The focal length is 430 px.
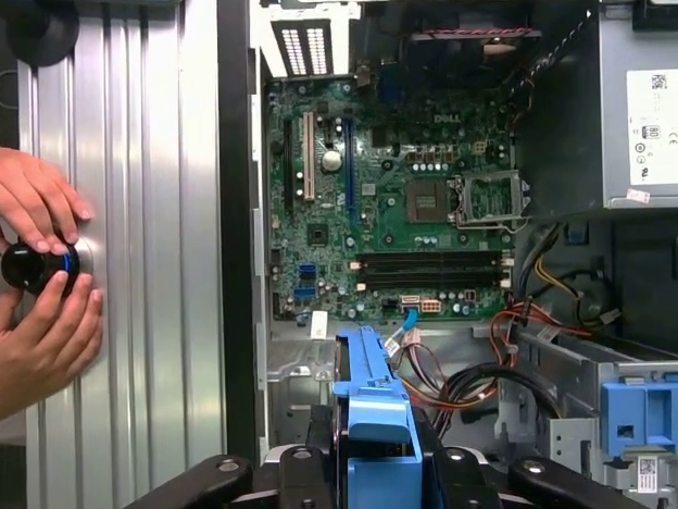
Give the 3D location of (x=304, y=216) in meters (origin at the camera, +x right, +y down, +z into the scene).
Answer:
(-0.035, -0.038, 0.436)

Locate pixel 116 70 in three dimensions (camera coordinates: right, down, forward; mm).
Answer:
(-238, -197, 459)

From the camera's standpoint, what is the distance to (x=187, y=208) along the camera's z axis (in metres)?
0.46

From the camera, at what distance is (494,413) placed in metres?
0.44

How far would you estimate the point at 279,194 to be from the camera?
1.432ft

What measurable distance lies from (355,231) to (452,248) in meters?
0.10

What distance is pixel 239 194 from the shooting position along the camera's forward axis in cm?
28.2

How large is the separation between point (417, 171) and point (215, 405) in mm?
324

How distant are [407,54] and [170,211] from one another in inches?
11.38

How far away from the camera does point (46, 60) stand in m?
0.46

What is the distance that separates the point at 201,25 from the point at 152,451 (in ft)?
1.51

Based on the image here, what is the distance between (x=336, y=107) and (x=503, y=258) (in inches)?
8.86

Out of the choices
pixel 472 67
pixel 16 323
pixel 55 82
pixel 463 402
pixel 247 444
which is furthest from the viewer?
pixel 55 82

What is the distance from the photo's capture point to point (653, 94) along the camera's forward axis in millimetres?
292

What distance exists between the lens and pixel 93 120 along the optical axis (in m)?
0.46

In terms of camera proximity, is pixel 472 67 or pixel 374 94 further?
pixel 374 94

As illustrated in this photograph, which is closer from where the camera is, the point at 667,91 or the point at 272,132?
the point at 667,91

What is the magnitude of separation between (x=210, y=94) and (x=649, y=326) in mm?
487

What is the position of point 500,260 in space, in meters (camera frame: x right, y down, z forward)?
(0.159, 0.006, 0.423)

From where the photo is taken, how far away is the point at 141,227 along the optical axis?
45.9 cm

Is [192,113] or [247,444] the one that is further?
[192,113]

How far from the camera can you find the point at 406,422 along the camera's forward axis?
11.9cm

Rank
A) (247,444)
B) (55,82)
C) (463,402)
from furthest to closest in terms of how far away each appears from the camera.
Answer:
(55,82), (463,402), (247,444)
